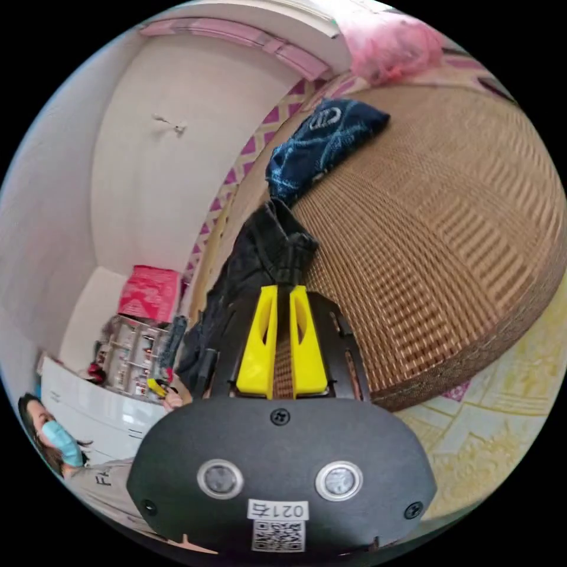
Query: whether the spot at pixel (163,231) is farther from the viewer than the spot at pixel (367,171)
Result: yes
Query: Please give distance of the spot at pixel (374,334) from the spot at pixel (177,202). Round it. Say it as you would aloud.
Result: nine feet
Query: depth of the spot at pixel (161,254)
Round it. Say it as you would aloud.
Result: eight feet
